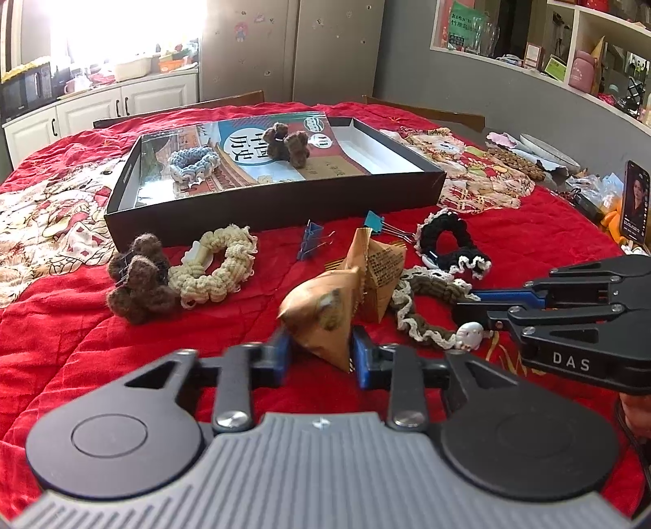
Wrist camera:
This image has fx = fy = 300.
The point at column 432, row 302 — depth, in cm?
19.9 centimeters

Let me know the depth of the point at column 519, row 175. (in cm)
44.2 centimeters

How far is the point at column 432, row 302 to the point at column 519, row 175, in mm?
407 millimeters

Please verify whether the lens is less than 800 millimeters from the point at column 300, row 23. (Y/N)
N

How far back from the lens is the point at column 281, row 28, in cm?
109.1 centimeters

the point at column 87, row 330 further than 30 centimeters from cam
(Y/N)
N

